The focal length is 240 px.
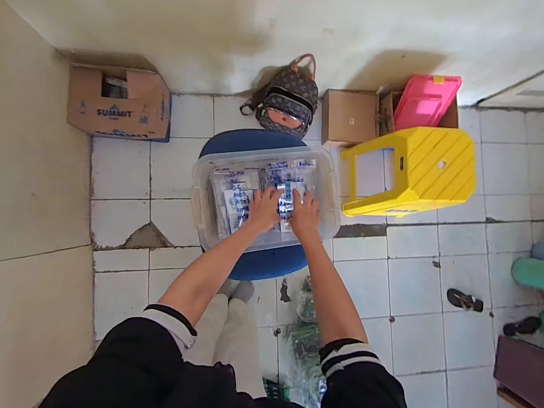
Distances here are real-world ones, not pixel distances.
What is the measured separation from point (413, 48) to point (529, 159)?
104.0cm

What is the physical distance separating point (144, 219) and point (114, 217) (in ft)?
0.409

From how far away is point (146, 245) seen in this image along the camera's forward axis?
1111 mm

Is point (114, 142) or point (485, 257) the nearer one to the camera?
point (114, 142)

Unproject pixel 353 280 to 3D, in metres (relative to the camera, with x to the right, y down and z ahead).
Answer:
(0.420, 0.394, 1.254)

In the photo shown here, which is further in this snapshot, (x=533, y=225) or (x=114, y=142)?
(x=533, y=225)

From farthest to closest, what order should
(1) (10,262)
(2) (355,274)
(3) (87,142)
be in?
(2) (355,274), (3) (87,142), (1) (10,262)

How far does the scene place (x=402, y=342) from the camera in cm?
127.2

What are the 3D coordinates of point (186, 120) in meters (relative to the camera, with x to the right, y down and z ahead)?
(-0.420, -0.412, 1.200)

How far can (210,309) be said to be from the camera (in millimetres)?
911

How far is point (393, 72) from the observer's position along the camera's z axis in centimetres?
104.9

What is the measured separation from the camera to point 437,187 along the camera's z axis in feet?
2.759

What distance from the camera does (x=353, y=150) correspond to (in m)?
1.154

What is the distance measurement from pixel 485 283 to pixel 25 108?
217.8 cm

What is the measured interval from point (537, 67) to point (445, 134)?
0.587m

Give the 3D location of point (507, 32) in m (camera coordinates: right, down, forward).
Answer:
(0.804, -0.585, 0.834)

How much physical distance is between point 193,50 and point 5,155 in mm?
692

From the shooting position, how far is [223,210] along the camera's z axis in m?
0.616

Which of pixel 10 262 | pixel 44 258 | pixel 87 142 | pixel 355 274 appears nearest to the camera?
pixel 10 262

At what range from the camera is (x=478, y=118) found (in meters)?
1.378

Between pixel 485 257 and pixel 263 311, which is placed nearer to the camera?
pixel 263 311

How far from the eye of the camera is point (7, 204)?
72.3 centimetres

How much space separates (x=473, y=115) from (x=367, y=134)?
0.707m
